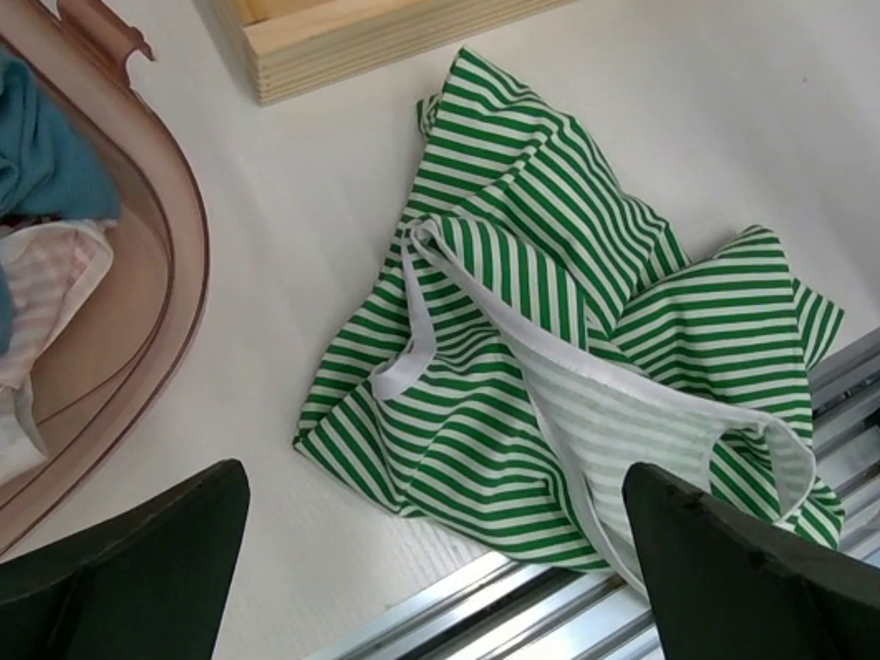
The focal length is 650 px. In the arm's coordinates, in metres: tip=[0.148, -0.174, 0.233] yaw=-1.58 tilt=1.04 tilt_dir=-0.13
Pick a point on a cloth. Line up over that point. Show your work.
Cloth: pixel (0, 151)
Spot straight below the gripper: (364, 494)
Error right in the picture ≈ -0.163 m
Error up in the picture ≈ 0.138 m
Picture right, in the arm's axes = (cos(yaw), sin(yaw)) = (cos(-1.58), sin(-1.58)) = (-0.009, -1.000)
Picture up, in the arm's axes = (-sin(yaw), cos(yaw)) = (1.000, -0.009)
Move = error right · picture right + error up · picture up = -0.163 · (-0.009, -1.000) + 0.138 · (1.000, -0.009) = (0.139, 0.162) m
Target = tip + move = (0.148, -0.174) + (0.139, 0.162) = (0.287, -0.012) m
Length of the move = √(0.139² + 0.162²) = 0.213 m
Lined up to begin with (within 0.02 m)? 0.213 ≥ 0.02, so no
